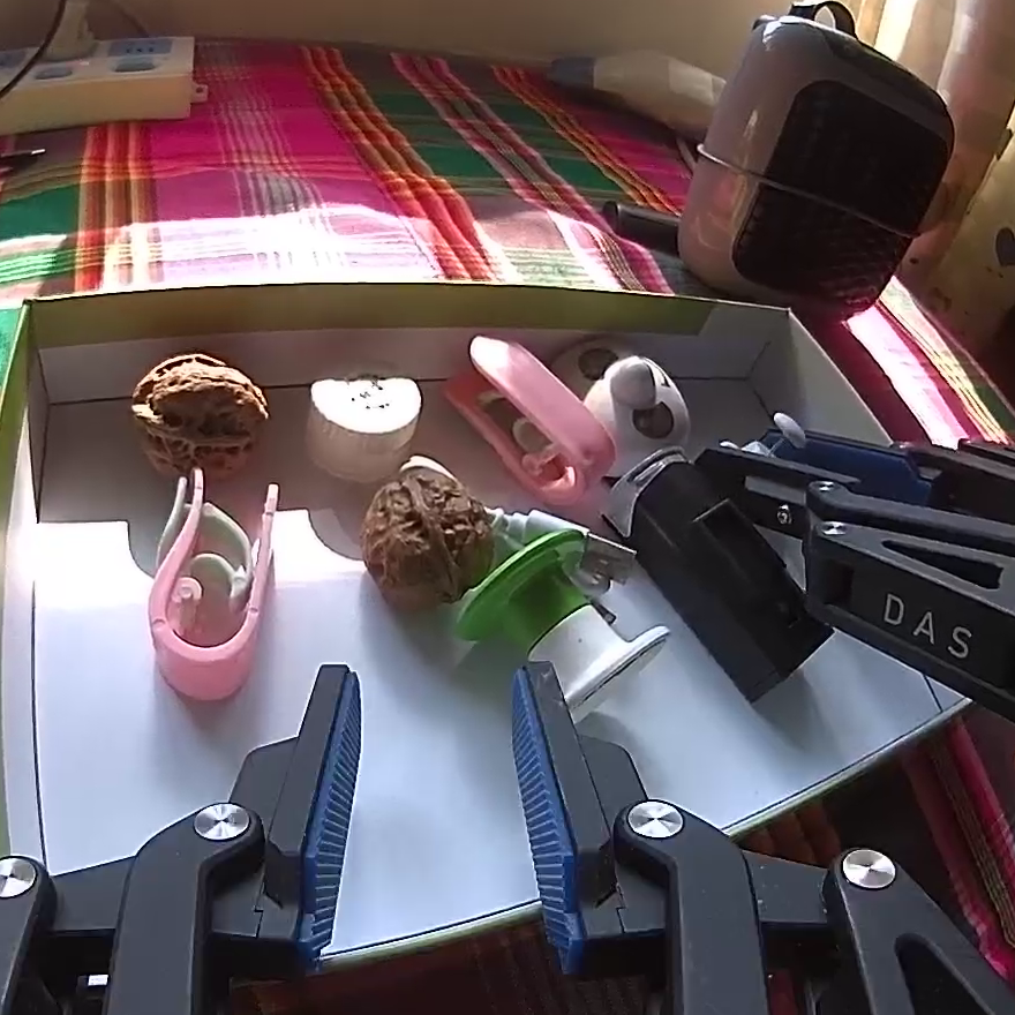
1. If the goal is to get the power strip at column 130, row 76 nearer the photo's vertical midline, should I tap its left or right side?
left
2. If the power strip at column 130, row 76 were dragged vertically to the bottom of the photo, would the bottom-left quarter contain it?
yes
